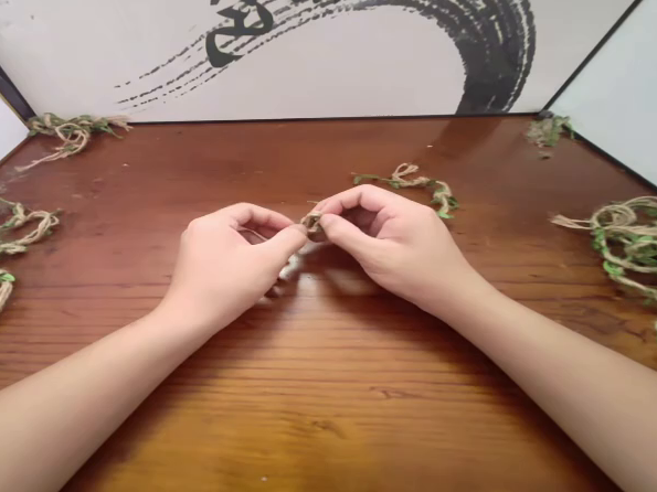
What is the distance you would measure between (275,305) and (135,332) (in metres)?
0.111

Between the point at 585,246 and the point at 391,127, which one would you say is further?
the point at 391,127

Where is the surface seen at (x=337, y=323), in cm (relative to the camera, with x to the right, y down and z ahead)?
(0.4, 7.6, 26.9)

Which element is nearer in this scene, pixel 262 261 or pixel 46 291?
pixel 262 261

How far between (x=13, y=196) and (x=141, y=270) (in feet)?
0.693

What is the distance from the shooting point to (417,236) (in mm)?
238

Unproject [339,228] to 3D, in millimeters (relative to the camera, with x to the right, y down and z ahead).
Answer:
(6, -17, 247)

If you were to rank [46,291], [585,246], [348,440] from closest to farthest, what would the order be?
[348,440], [46,291], [585,246]

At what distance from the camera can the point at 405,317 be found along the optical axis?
283 millimetres

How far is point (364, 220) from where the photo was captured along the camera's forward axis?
0.296m

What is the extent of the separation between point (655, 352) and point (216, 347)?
307 mm

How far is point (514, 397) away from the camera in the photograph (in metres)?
0.259

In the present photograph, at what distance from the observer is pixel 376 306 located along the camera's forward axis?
0.945ft

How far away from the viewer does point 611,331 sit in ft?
1.000

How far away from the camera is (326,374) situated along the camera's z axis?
244 mm

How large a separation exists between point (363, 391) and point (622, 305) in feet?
0.742

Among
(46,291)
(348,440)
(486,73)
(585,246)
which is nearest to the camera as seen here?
(348,440)

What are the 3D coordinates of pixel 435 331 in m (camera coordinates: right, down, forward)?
(0.073, 0.081, 0.278)

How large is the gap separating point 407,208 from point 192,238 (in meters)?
0.146

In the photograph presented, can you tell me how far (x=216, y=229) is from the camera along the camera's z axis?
0.749ft

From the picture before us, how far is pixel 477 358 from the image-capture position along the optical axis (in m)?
0.271

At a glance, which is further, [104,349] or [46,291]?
[46,291]

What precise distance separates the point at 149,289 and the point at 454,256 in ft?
0.744
